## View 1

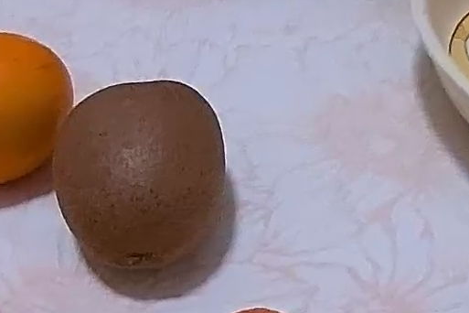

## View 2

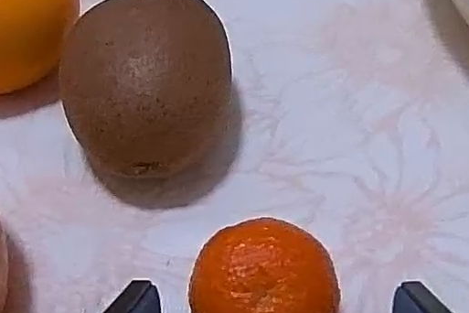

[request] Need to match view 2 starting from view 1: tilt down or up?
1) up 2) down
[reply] 2
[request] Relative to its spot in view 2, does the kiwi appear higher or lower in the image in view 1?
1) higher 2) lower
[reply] 2
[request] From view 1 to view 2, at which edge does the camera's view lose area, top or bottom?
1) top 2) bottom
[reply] 1
